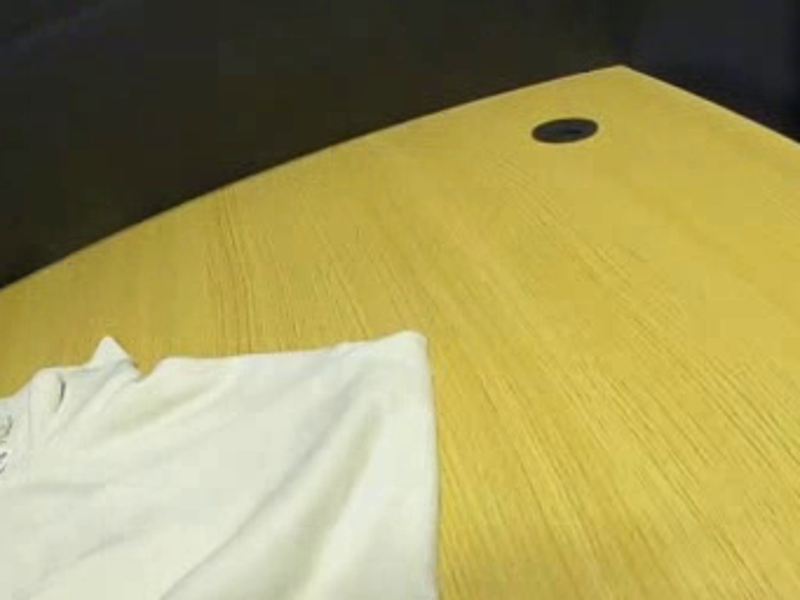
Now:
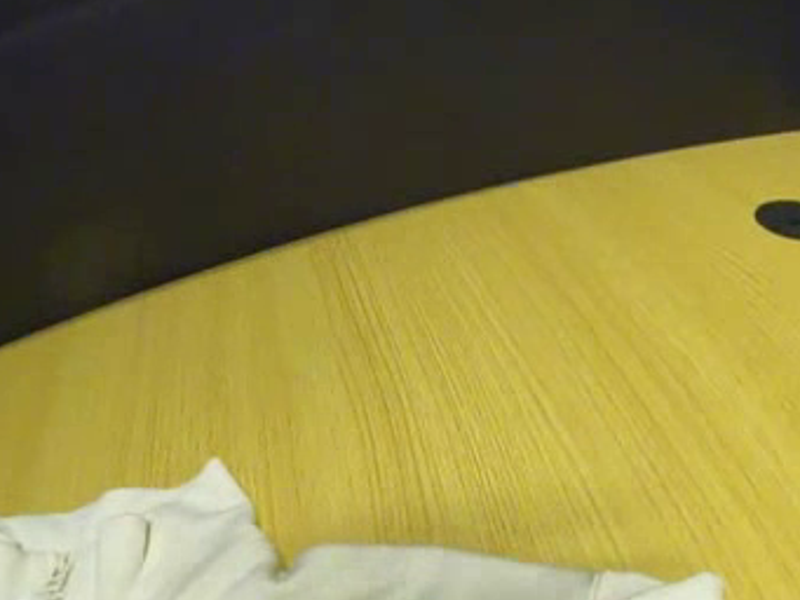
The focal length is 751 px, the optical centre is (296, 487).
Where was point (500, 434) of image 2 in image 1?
[305, 297]
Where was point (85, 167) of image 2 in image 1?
[25, 158]
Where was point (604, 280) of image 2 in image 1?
[401, 195]
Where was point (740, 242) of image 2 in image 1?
[515, 155]
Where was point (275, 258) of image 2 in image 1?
[176, 216]
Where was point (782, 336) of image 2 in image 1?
[525, 210]
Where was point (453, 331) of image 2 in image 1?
[288, 243]
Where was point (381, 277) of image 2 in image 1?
[247, 218]
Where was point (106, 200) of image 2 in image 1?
[43, 181]
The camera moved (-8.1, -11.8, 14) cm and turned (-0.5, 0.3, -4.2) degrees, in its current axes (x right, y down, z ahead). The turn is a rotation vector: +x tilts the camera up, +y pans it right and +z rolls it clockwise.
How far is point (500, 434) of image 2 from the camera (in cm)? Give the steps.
Match in image 1: (305, 297)
Lens distortion: too large to triangulate
Estimated depth ≈ 34.1 cm
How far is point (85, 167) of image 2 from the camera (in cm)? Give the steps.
Match in image 1: (25, 158)
Lens distortion: too large to triangulate
Estimated depth ≈ 42.4 cm
